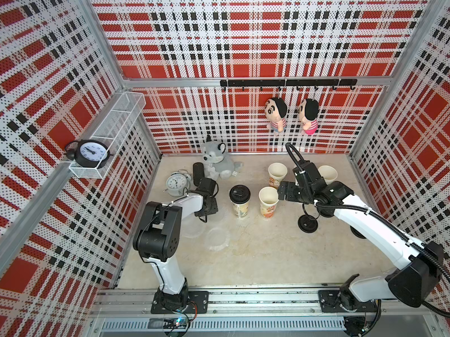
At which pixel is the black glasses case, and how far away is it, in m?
(198, 167), 1.150 m
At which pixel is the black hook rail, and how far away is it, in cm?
(334, 82), 90.4 cm
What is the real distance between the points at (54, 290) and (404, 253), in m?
0.92
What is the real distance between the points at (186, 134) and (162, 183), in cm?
30.7
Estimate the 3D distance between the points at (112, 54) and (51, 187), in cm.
57.5
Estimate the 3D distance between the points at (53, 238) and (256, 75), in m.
0.93
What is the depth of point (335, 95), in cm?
99.7
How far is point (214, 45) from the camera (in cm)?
81.8
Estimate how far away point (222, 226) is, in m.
0.94
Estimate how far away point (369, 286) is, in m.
0.56
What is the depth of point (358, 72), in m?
0.90
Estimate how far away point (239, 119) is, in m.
1.11
